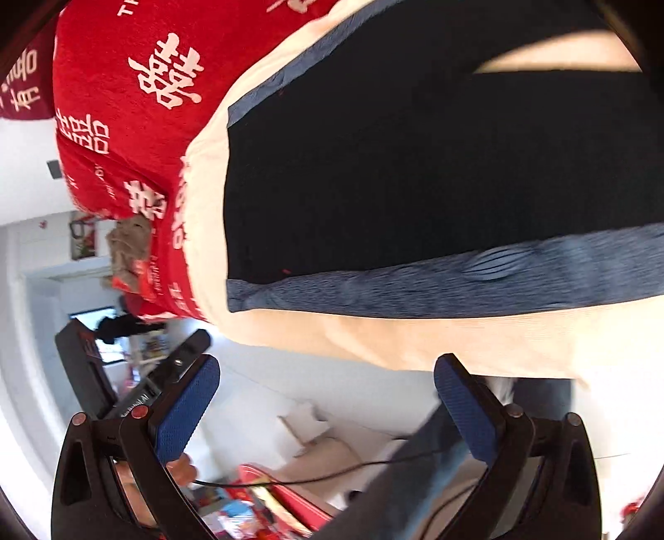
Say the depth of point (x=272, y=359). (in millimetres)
About 1327 millimetres

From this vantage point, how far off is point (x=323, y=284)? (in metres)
About 0.242 metres

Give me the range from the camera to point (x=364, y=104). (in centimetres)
About 18.7 centimetres

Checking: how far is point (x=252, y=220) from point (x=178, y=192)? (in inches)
About 23.2 inches

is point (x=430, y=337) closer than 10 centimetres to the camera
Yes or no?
No

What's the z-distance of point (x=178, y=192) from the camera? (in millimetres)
About 698 millimetres

